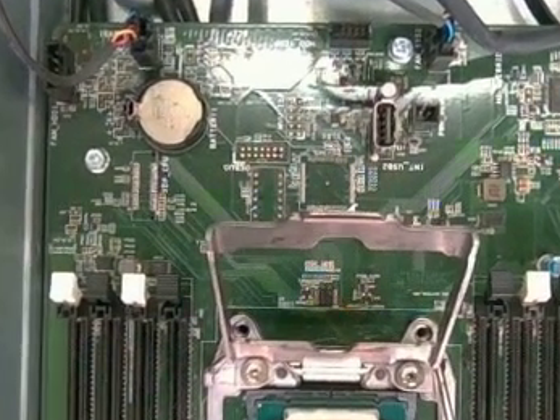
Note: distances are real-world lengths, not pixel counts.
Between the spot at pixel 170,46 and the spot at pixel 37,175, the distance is 0.058 m.
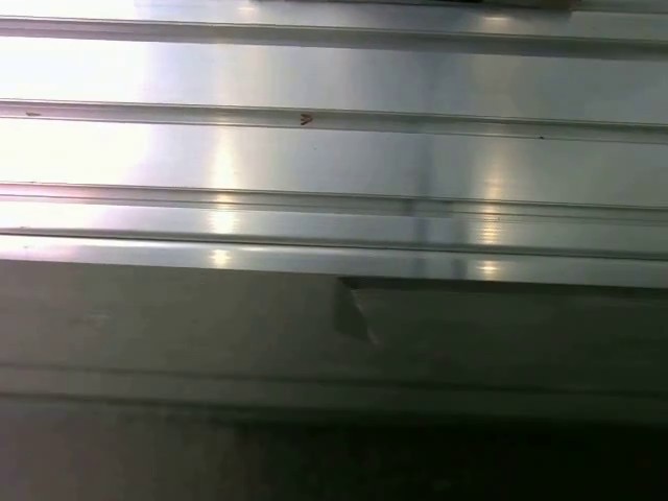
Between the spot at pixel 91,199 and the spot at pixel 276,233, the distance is 0.096 m.
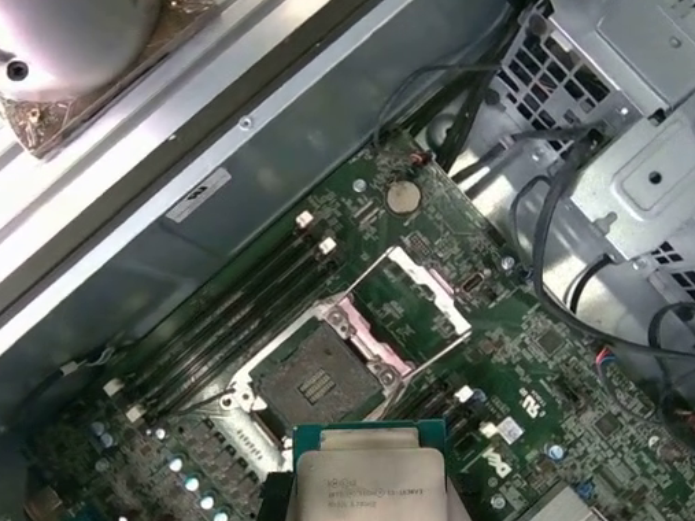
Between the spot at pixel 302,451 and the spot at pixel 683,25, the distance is 0.259 m.
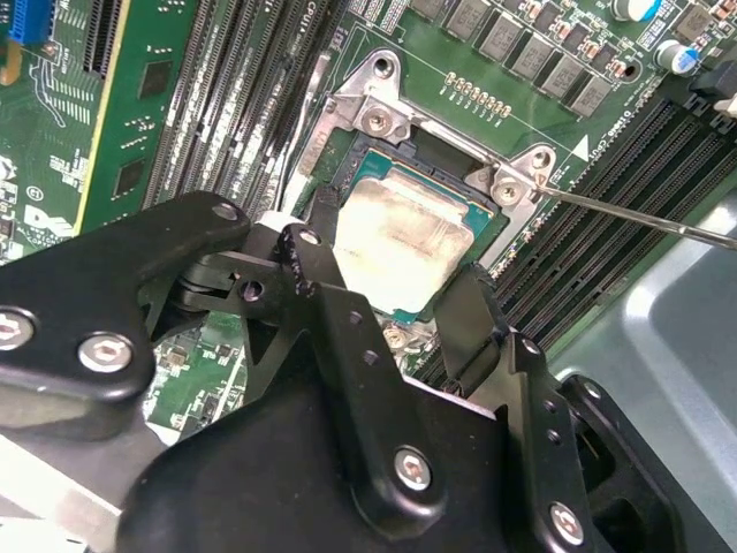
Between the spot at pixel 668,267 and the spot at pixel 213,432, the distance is 0.164 m.
